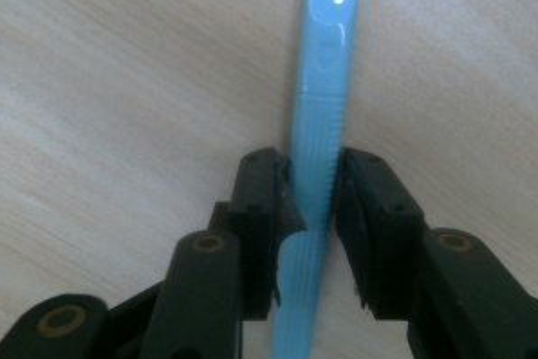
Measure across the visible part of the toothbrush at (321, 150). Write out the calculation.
Actual size ≈ 1.1 cm
Opposite edges: (292, 147), (339, 153)
Apparent size = √((339 - 292)² + (153 - 147)²) = 47 px
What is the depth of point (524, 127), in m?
0.116
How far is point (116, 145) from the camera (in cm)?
11.7
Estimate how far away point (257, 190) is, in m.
0.079
